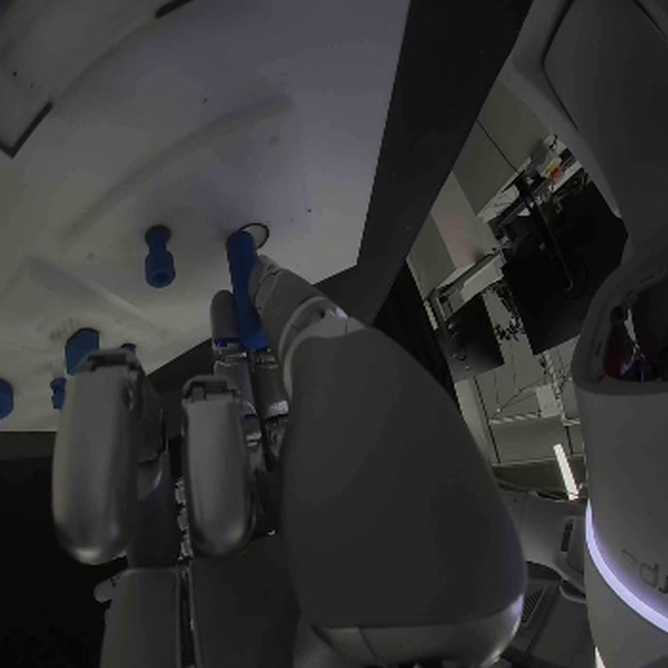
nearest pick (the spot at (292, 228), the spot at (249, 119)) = The spot at (249, 119).
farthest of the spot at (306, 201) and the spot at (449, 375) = The spot at (449, 375).
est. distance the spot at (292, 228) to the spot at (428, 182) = 11.5 centimetres.
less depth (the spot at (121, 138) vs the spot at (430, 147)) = The spot at (121, 138).
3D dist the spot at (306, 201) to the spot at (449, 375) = 133.9 centimetres.
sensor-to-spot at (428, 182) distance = 18.9 centimetres.
